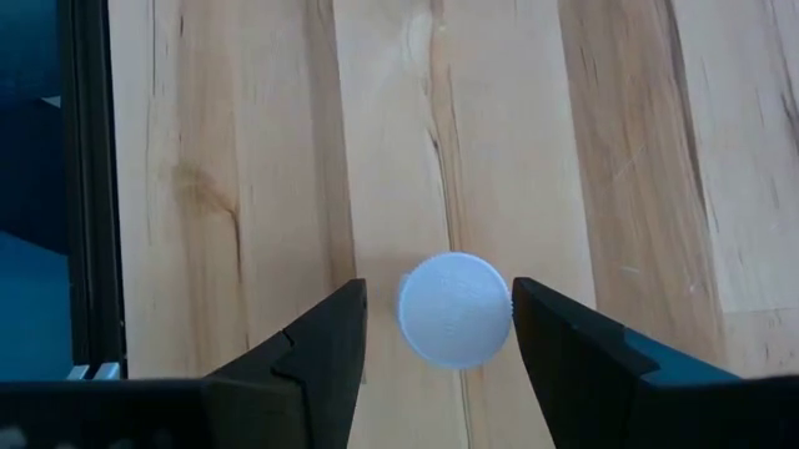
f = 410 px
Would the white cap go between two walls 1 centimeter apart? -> no
